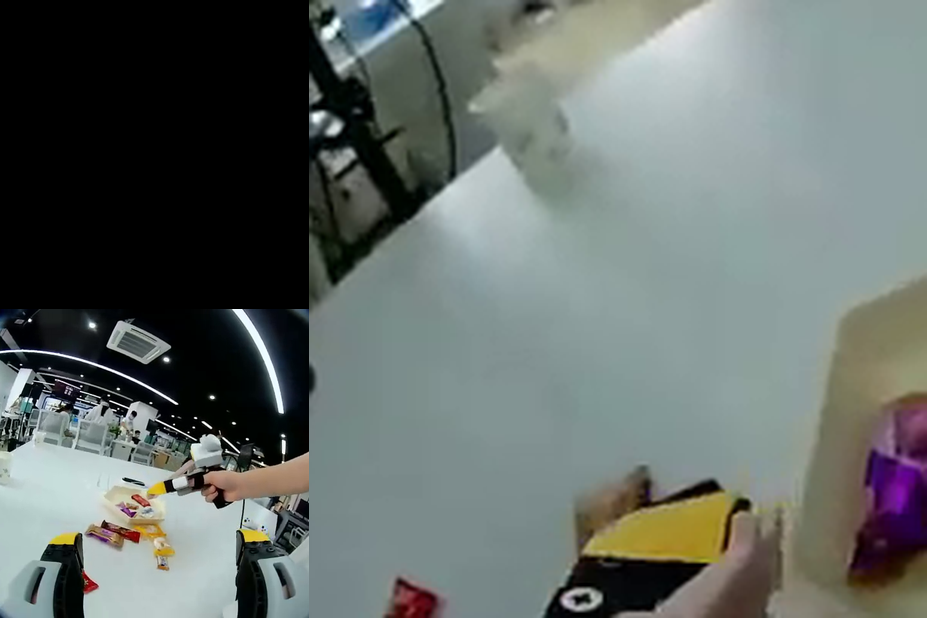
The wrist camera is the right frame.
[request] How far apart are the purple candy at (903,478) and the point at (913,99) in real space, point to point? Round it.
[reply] about 12 inches
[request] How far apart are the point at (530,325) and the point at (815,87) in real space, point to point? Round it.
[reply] about 11 inches
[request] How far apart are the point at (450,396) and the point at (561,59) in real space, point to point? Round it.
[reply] about 128 inches
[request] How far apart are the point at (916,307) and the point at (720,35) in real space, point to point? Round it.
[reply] about 19 inches
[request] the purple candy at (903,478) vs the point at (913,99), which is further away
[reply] the point at (913,99)
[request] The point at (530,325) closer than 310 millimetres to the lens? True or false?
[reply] false
